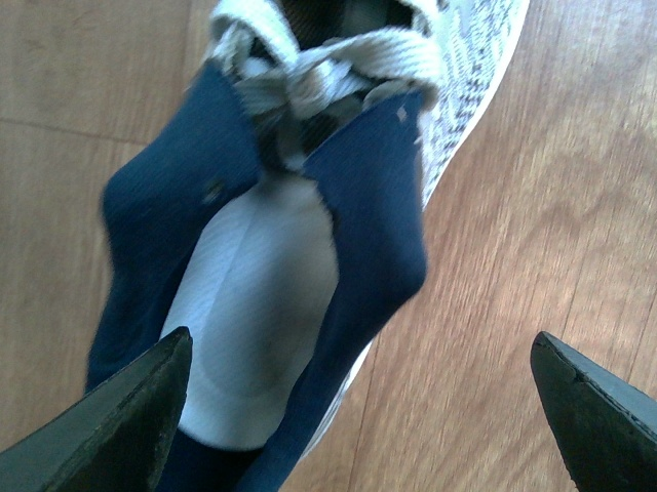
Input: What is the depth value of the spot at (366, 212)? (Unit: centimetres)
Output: 7.5 centimetres or so.
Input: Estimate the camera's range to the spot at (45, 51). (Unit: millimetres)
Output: It's 175 millimetres away.
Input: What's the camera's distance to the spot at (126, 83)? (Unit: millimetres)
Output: The depth is 173 millimetres.
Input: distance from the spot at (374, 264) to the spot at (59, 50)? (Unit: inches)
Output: Looks like 7.2 inches.
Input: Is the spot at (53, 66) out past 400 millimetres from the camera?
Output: Nope
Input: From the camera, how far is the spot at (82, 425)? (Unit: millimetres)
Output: Depth: 65 millimetres.
